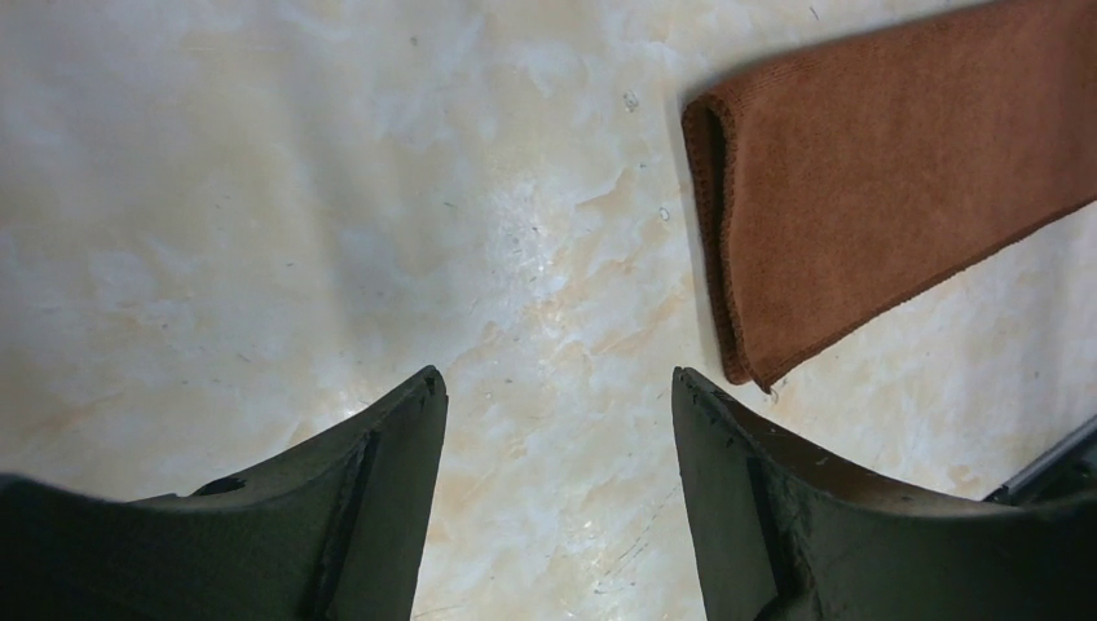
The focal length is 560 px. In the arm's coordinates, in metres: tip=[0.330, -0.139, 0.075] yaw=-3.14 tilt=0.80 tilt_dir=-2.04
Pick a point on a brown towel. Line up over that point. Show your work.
Brown towel: pixel (893, 149)
Going straight down, the gripper lands at: (484, 335)
Gap right in the picture ≈ 0.218 m
Gap up in the picture ≈ 0.078 m
Picture right, in the arm's axes = (cos(yaw), sin(yaw)) = (cos(-3.14), sin(-3.14)) = (-1.000, -0.002)
Picture up, in the arm's axes = (-sin(yaw), cos(yaw)) = (0.002, -1.000)
Move = gap right * picture right + gap up * picture up = 0.218 * (-1.000, -0.002) + 0.078 * (0.002, -1.000) = (-0.218, -0.078) m
New position = tip + move = (0.330, -0.139) + (-0.218, -0.078) = (0.112, -0.217) m
Distance to move = sqrt((-0.218)^2 + (-0.078)^2) = 0.232 m
Already lined up (within 0.02 m)? 0.232 >= 0.02, so no
